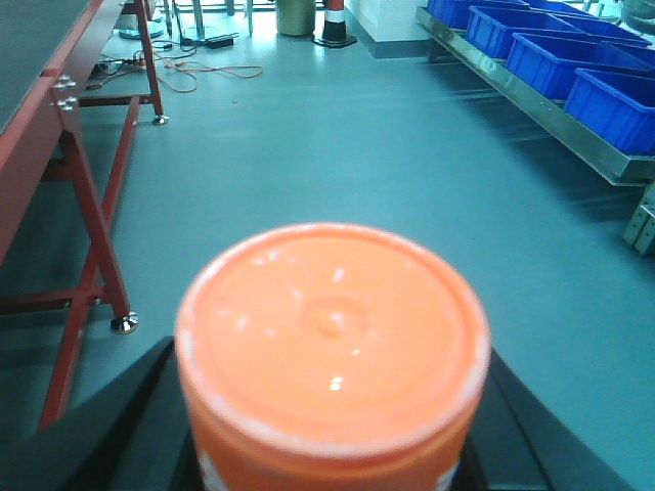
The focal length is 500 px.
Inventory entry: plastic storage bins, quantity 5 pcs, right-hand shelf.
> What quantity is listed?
5 pcs
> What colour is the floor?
Bluish green
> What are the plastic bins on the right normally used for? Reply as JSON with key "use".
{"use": "holding and sorting items"}
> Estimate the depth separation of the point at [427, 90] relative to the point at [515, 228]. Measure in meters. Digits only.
0.92
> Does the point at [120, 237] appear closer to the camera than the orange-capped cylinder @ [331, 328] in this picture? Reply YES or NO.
NO
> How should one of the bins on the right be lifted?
Grip it by opposite rims and keep it level so nothing spills.
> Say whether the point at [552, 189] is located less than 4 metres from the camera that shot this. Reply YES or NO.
YES
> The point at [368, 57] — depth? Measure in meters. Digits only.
3.16
